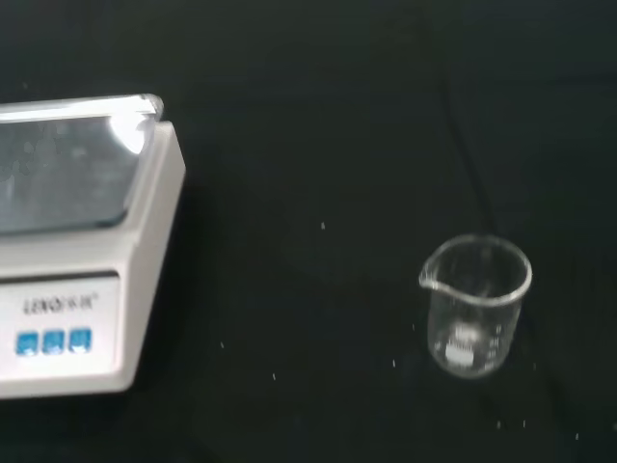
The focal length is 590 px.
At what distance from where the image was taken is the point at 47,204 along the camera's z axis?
39.8 centimetres

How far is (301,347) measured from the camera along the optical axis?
386mm

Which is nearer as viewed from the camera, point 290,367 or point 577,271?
point 290,367

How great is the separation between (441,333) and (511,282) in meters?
0.050

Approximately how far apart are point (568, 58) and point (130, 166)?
1.558ft

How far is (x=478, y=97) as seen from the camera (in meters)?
0.588

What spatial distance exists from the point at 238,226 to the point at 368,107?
0.202 metres

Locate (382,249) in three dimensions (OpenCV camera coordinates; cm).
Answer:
(5.4, 1.3, 44.7)

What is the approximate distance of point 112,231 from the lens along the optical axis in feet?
1.277

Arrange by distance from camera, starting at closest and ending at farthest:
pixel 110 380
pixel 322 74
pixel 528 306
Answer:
pixel 110 380
pixel 528 306
pixel 322 74

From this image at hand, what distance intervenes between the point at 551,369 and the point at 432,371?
0.072m

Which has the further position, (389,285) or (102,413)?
(389,285)

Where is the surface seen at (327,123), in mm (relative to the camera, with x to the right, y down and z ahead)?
(16, -105, 571)

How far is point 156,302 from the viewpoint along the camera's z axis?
0.422 metres

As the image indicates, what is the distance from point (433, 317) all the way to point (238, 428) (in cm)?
13.2

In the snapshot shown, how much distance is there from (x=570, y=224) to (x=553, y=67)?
24.3 centimetres

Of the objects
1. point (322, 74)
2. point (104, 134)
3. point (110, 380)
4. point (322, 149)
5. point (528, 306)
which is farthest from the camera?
point (322, 74)

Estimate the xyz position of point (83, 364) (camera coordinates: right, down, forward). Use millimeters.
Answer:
(-133, 77, 348)

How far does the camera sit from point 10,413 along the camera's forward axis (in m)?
0.364

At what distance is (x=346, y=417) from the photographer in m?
0.349

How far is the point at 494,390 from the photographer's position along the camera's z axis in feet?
1.170

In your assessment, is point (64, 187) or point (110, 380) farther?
point (64, 187)

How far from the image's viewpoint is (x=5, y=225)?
38.6 centimetres
